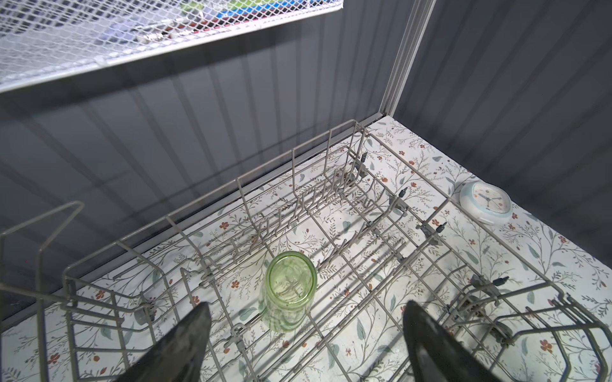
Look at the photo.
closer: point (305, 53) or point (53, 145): point (53, 145)
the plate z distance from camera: no plate visible
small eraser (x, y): small eraser not found
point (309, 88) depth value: 49.4 cm
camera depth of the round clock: 49.9 cm
